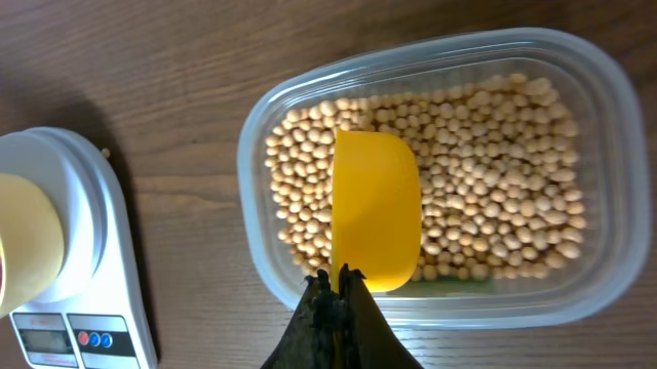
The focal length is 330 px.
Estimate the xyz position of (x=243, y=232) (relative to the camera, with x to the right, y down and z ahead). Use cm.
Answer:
(-6.1, 3.7, 25.0)

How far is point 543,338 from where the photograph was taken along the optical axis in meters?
0.194

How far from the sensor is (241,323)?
0.847 ft

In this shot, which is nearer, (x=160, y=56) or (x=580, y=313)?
(x=580, y=313)

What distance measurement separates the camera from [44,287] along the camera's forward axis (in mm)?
251

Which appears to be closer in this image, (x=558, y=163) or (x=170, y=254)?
(x=558, y=163)

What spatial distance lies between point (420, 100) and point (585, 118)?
0.064 metres

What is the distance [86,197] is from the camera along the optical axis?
0.816 feet

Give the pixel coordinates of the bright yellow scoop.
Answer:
(377, 206)

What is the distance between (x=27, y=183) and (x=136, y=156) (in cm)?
7.6

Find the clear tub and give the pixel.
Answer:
(258, 154)

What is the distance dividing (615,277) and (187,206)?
25.9cm

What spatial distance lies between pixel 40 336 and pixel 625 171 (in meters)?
0.441

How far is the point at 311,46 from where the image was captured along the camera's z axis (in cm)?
22.2

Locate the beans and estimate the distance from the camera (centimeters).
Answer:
(493, 174), 15.5 centimeters

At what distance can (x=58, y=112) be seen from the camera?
0.300m

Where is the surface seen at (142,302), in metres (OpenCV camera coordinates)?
(-0.153, 0.101, 0.277)

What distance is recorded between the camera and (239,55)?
239 mm

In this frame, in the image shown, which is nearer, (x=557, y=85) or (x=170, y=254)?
(x=557, y=85)

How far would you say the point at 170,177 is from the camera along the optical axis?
26.6 cm
